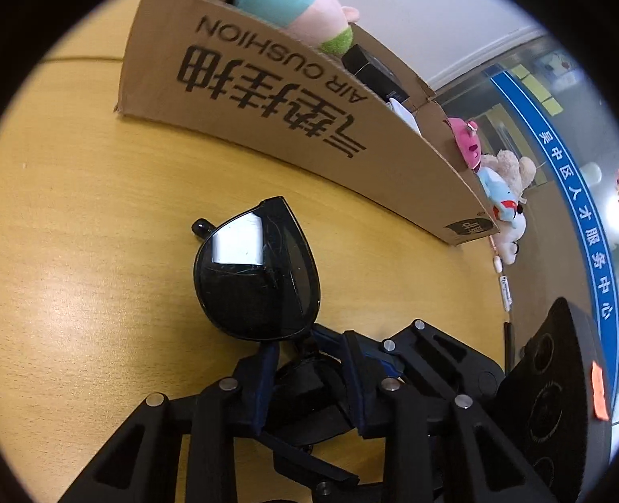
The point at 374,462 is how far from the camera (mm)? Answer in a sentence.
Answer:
The point at 374,462 is at a depth of 130 mm.
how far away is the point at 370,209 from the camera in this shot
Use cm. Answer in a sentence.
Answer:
The z-distance from the camera to the point at 370,209 is 21.8 cm.
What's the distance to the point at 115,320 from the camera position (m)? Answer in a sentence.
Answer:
Seen from the camera, the point at 115,320 lies at a depth of 0.081 m.
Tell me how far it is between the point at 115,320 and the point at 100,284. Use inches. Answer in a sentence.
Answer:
The straight-line distance between the point at 115,320 and the point at 100,284 is 0.7 in.
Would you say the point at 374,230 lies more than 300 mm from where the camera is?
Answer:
nope
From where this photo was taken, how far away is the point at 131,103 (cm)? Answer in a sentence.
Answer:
The camera sees the point at 131,103 at a depth of 9.7 cm.
